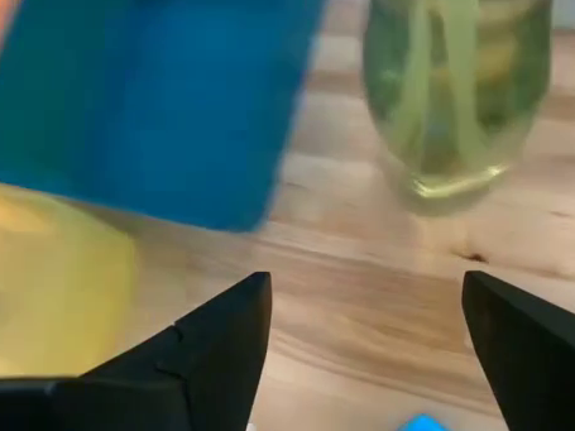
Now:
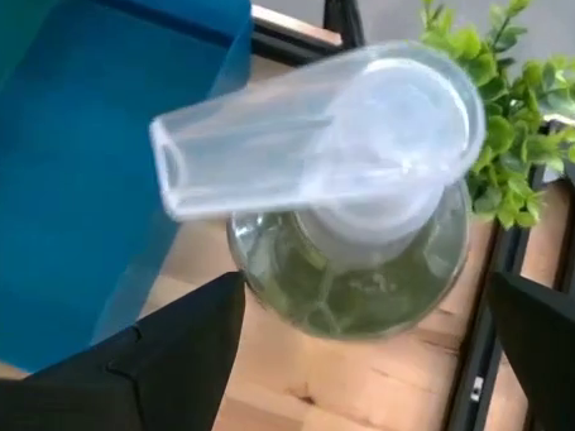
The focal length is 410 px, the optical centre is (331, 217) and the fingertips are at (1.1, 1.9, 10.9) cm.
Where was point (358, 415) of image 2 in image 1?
[543, 268]
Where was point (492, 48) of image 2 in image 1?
out of view
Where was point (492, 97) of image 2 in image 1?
out of view
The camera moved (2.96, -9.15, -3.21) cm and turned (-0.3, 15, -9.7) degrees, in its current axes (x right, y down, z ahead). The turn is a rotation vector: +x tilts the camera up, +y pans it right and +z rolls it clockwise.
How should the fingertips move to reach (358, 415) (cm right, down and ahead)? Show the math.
Match in image 1: (543, 268)
Lens distortion: small
Without the rotation = (543, 268) rotated by (0.3, -15, 9.7) degrees = (411, 285)
Disparity in y = 285 - 415 = -130 px
Pixels from centre = 285 - 217 = 68 px
Depth = (focal length * move down - pixels from centre * move ahead) / disparity = (410 * (-9.15) - 68 * (-3.21)) / (-130) = (-3751.5 - (-218.28)) / (-130) = -3533.22 / (-130) = 27.2 cm
Right of the camera = (x - centre x) * depth / focal length = (358 - 331) * 27.2 / 410 = 1.8 cm
Down from the camera = (y - centre y) * depth / focal length = (415 - 217) * 27.2 / 410 = 13.1 cm
From the fingertips = (right, down, depth) - fingertips = (1.8, 13.1, 27.2) - (1.1, 1.9, 10.9) = (0.7, 11.2, 16.3) cm
Is that point where the fingertips would close? no
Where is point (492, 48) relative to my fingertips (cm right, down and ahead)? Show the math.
Match in image 1: out of view, so can't triangulate
Depth ~ 18.4 cm
Right of the camera = (x - centre x) * depth / focal length = (492 - 331) * 18.4 / 410 = 7.2 cm
Down from the camera = (y - centre y) * depth / focal length = (48 - 217) * 18.4 / 410 = -7.6 cm
From the fingertips = (right, down, depth) - fingertips = (7.2, -7.6, 18.4) - (1.1, 1.9, 10.9) = (6.1, -9.5, 7.5) cm
Is that point where the fingertips would close? no
